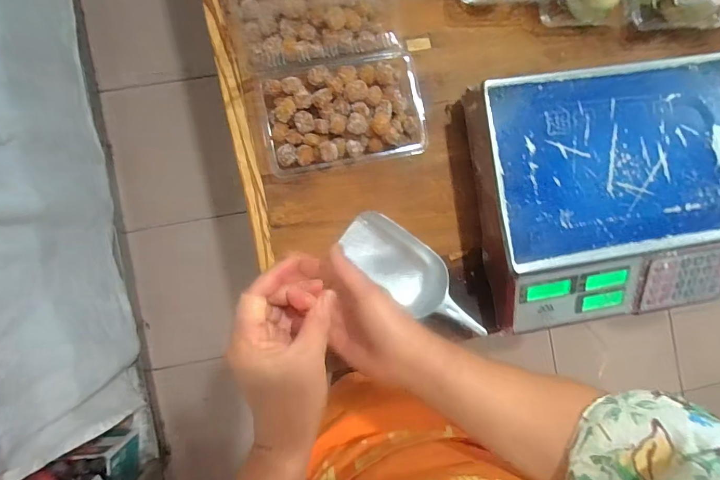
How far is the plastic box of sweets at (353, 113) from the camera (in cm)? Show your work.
Opposite edges: (262, 129), (423, 102)
Physical size ~ 21.7 cm
Size in the image = sqrt((423 - 262)**2 + (129 - 102)**2) = 163 px
Focal length ~ 410 px
Distance = focal length * physical size / size in the image = 410 * 21.7 / 163 = 54.6 cm
